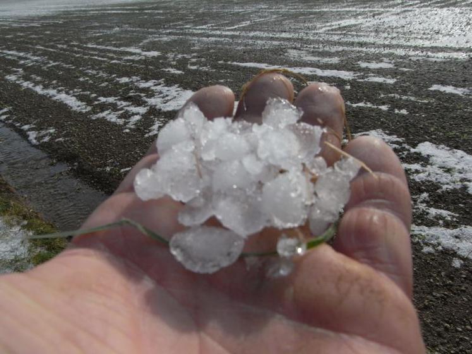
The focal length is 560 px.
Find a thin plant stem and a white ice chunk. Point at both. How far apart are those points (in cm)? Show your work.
Thin plant stem: pixel (164, 241), depth ≈ 15.2 cm
White ice chunk: pixel (206, 248), depth ≈ 14.9 cm
Difference in the image plane ≈ 1.2 cm
Depth difference = 15.2 - 14.9 = 0.3 cm
Straight-line distance = √(difference in the image plane² + depth difference²) = √(1.2² + 0.3²) = 1.2 cm
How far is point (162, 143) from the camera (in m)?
0.179
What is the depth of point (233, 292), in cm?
14.6
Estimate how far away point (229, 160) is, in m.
0.164
